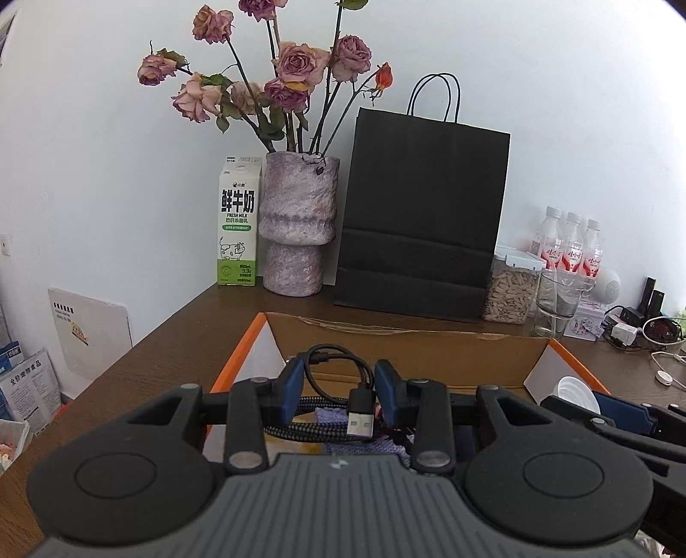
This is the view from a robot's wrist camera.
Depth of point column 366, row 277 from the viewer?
21in
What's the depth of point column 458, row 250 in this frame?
19in
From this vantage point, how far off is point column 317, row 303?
21in
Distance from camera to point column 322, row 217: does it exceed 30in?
No
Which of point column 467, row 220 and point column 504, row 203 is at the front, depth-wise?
Point column 467, row 220
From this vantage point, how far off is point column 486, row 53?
18in
